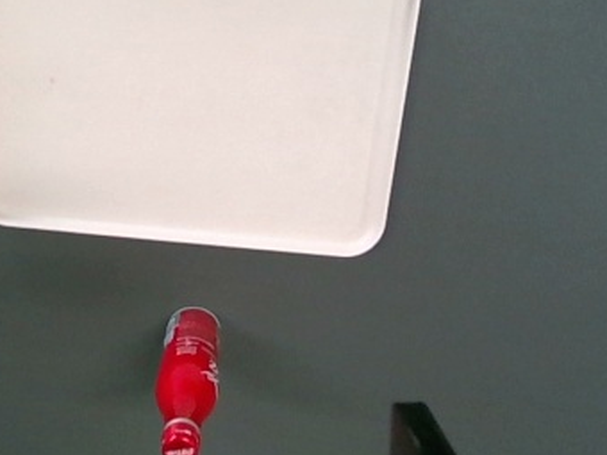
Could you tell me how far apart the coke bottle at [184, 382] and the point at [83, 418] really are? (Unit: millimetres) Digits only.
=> 202
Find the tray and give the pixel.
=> [193, 88]
